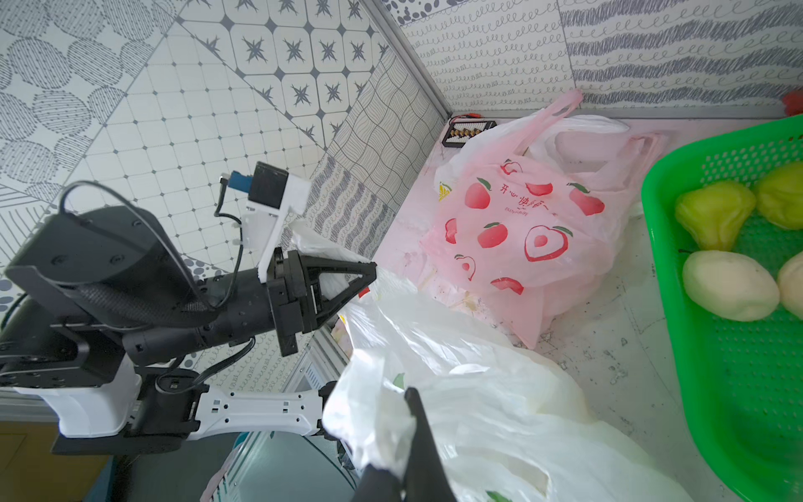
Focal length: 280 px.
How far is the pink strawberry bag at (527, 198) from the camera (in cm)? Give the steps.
Physical span ≈ 31.1 cm
Opposite edges: (470, 163), (616, 253)
Apparent span = √((616 − 470)² + (253 − 163)²) = 172 px
Distance from the camera = focal length × physical span / apparent span = 280 × 31.1 / 172 = 50.6 cm
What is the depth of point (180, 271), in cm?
19.9
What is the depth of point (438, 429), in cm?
16.4
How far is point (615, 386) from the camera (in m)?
0.394
